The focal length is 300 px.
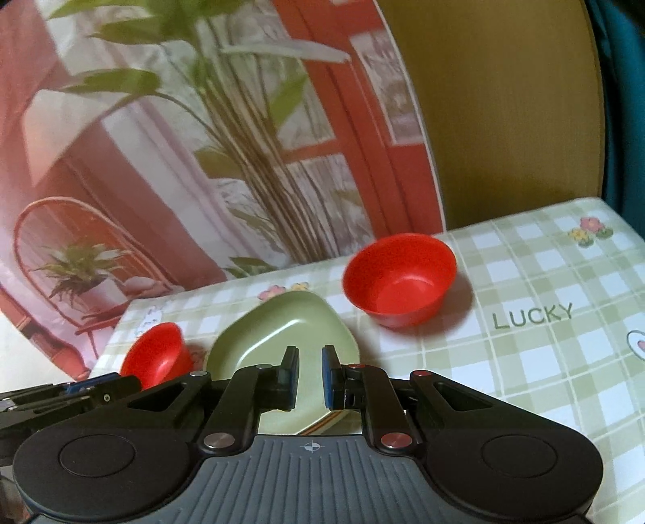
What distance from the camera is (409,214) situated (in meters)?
0.405

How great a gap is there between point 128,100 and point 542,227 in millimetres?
585

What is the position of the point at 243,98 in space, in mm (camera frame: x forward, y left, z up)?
(313, 78, 225)

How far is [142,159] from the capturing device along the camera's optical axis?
14.61 inches

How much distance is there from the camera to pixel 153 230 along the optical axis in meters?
0.477

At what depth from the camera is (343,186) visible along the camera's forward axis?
392mm

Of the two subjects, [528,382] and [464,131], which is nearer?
[528,382]

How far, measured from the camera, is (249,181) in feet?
1.331

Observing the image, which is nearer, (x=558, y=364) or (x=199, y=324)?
(x=558, y=364)

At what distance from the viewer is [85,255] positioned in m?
0.510

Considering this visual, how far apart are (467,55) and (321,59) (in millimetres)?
186

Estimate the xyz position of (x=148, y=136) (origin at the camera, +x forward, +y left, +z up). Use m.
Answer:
(0.347, 0.225, 0.206)

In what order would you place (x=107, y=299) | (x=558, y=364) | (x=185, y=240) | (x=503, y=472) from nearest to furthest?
(x=503, y=472) < (x=558, y=364) < (x=185, y=240) < (x=107, y=299)

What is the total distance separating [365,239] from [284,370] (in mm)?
378

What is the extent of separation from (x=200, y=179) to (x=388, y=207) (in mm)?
274

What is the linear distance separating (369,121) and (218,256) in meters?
0.340

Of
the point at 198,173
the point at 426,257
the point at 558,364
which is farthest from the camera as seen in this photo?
the point at 198,173

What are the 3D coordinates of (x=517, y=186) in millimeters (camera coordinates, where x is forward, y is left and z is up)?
(351, -313, 144)

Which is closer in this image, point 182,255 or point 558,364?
point 558,364

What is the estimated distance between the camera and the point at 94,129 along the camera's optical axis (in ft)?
1.059

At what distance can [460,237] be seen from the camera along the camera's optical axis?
365 millimetres

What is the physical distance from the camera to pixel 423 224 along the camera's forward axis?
41.1cm

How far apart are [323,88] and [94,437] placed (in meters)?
0.372
